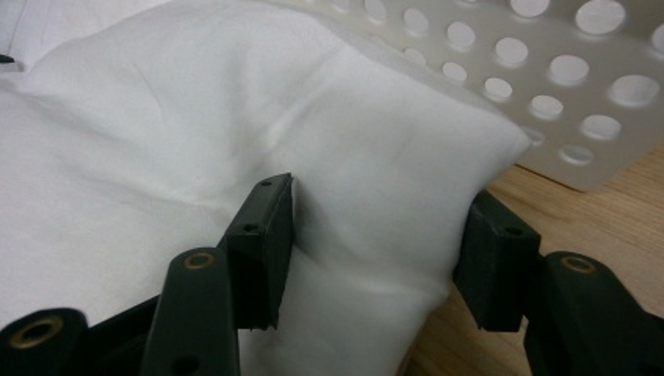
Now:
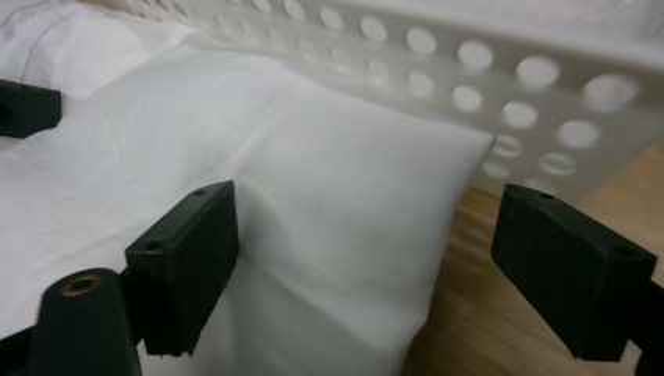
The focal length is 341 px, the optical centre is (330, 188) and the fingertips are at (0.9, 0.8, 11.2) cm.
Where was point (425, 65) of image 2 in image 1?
[469, 13]
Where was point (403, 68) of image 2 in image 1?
[442, 18]
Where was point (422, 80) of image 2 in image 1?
[463, 32]
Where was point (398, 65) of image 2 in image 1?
[437, 14]
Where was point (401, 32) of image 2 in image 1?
out of view
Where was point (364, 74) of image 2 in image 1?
[399, 27]
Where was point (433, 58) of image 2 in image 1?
[480, 4]
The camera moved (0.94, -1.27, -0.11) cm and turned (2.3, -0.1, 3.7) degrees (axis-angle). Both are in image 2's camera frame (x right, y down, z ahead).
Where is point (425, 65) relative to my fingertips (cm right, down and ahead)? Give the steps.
In image 1: (469, 13)
Lens distortion: small
With the camera's turn undone = (469, 13) rotated by (-2.3, 0.1, -3.7) degrees = (456, 21)
Shift in y = 21 - 65 = -44 px
Pixels from centre = 21 - 188 = -167 px
Depth = (focal length × move down - pixels from centre × move ahead) / shift = (341 × (-1.27) - (-167) × (-0.11)) / (-44) = (-433.07 - 18.37) / (-44) = -451.44 / (-44) = 10.3 cm
Right of the camera = (x - centre x) × depth / focal length = (425 - 330) × 10.3 / 341 = 2.9 cm
Down from the camera = (y - centre y) × depth / focal length = (65 - 188) × 10.3 / 341 = -3.7 cm
Offset = (right, down, depth) - fingertips = (2.9, -3.7, 10.3) - (0.9, 0.8, 11.2) = (2.0, -4.5, -0.9) cm
Between the fingers? no
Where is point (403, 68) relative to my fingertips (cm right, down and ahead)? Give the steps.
In image 1: (442, 18)
Lens distortion: small
With the camera's turn undone = (442, 18) rotated by (-2.3, 0.1, -3.7) degrees = (430, 28)
Shift in y = 28 - 68 = -40 px
Pixels from centre = 28 - 188 = -160 px
Depth = (focal length × move down - pixels from centre × move ahead) / shift = (341 × (-1.27) - (-160) × (-0.11)) / (-40) = (-433.07 - 17.6) / (-40) = -450.67 / (-40) = 11.3 cm
Right of the camera = (x - centre x) × depth / focal length = (403 - 330) × 11.3 / 341 = 2.4 cm
Down from the camera = (y - centre y) × depth / focal length = (68 - 188) × 11.3 / 341 = -4.0 cm
Offset = (right, down, depth) - fingertips = (2.4, -4.0, 11.3) - (0.9, 0.8, 11.2) = (1.5, -4.8, 0.1) cm
Between the fingers? no
